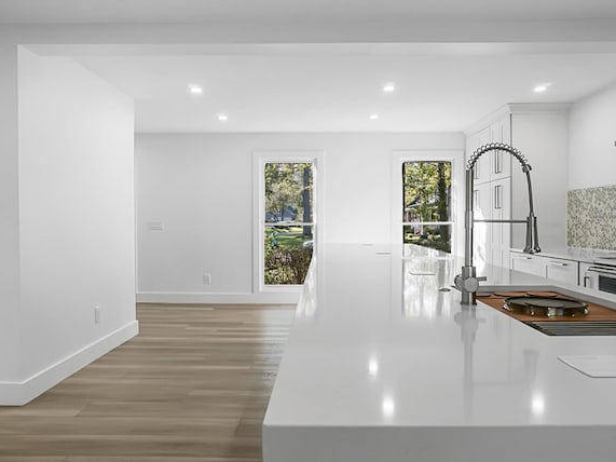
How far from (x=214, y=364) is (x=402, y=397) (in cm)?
376

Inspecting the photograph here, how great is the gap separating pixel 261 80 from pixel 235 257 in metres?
3.30

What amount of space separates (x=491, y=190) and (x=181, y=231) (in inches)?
164

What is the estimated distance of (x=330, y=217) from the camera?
24.4 ft

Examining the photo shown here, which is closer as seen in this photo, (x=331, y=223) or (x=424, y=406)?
(x=424, y=406)

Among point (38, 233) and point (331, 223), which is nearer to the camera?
point (38, 233)

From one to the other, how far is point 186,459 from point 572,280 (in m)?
3.37

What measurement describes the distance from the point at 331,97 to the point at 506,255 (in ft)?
8.50

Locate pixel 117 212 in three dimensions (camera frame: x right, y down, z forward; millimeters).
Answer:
(-1741, -173, 4863)

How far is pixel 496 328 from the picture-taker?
1.17 meters

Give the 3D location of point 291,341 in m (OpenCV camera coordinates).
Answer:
(-0.03, 0.22, 1.06)

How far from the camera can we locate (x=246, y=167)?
7438 mm

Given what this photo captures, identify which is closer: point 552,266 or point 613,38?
point 613,38

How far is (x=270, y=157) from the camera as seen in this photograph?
7.48 meters

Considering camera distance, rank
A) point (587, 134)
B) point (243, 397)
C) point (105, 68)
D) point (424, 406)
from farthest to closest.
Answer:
point (587, 134), point (105, 68), point (243, 397), point (424, 406)

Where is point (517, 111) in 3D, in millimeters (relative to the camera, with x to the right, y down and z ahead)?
(2238, -1275, 5642)

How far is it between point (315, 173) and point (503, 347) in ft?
21.5

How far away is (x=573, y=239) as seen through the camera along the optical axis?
18.5 feet

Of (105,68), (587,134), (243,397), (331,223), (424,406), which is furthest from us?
(331,223)

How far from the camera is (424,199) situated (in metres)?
7.45

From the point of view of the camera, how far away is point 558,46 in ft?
10.6

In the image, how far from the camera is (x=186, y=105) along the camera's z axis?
5670 mm

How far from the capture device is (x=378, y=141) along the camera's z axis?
24.3ft
